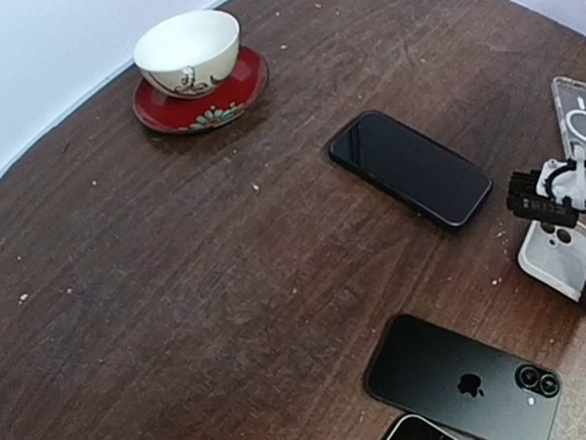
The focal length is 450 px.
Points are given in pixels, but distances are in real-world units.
- straight-line distance the point at (234, 327) to the point at (195, 38): 13.0 inches
- camera range gap the point at (131, 120) over the point at (340, 201): 3.7 inches
- the point at (164, 224) depth (from camera): 16.3 inches
- farther of the point at (195, 38) and the point at (234, 327): The point at (195, 38)
- distance from the point at (389, 205) to the point at (340, 201): 1.7 inches
- the point at (389, 205) z distance from camera: 15.8 inches
- the point at (65, 260) z distance from camera: 15.9 inches
- range the point at (131, 120) to the point at (65, 260): 7.2 inches
